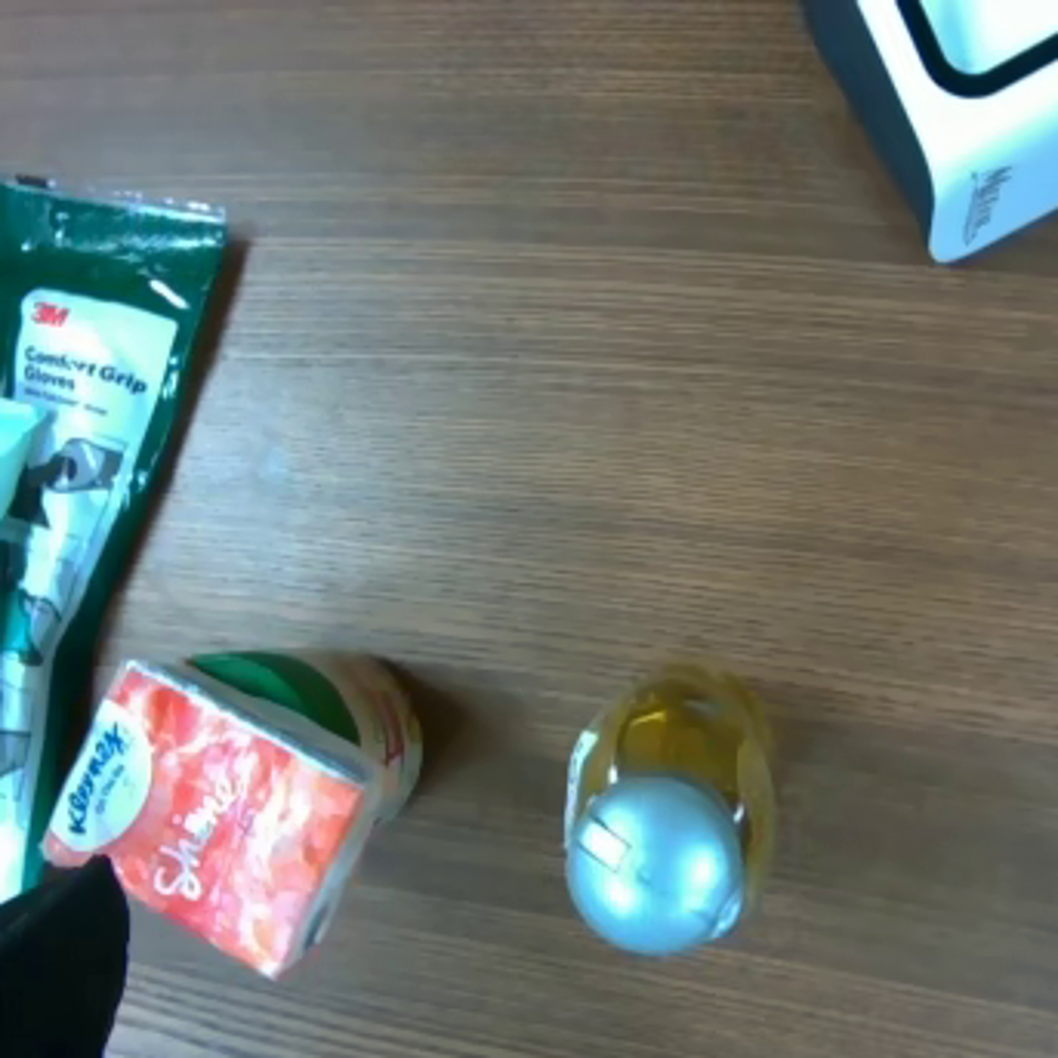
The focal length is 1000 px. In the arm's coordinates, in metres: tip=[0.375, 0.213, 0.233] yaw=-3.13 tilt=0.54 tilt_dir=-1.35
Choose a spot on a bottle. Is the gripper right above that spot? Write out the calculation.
Bottle: pixel (667, 818)
Going straight down, the gripper lands at: (663, 800)
Error right in the image ~ 0.001 m
Error up in the image ~ -0.003 m
Image right, in the arm's axes = (cos(yaw), sin(yaw)) = (cos(-3.13), sin(-3.13)) = (-1.000, -0.012)
Image up, in the arm's axes = (-sin(yaw), cos(yaw)) = (0.012, -1.000)
Move = error right * image right + error up * image up = 0.001 * (-1.000, -0.012) + (-0.003) * (0.012, -1.000) = (-0.001, 0.003) m
Target = tip + move = (0.375, 0.213) + (-0.001, 0.003) = (0.374, 0.216) m
Length of the move = sqrt((-0.001)**2 + 0.003**2) = 0.003 m
Lined up (within 0.02 m)? 0.003 < 0.02, so yes
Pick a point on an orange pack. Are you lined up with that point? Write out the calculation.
Orange pack: pixel (223, 800)
Going straight down, the gripper lands at: (663, 800)
Error right in the image ~ -0.110 m
Error up in the image ~ -0.012 m
Image right, in the arm's axes = (cos(yaw), sin(yaw)) = (cos(-3.13), sin(-3.13)) = (-1.000, -0.012)
Image up, in the arm's axes = (-sin(yaw), cos(yaw)) = (0.012, -1.000)
Move = error right * image right + error up * image up = -0.110 * (-1.000, -0.012) + (-0.012) * (0.012, -1.000) = (0.110, 0.013) m
Target = tip + move = (0.375, 0.213) + (0.110, 0.013) = (0.485, 0.226) m
Length of the move = sqrt(0.110**2 + 0.013**2) = 0.111 m
Lined up (within 0.02 m)? 0.111 >= 0.02, so no
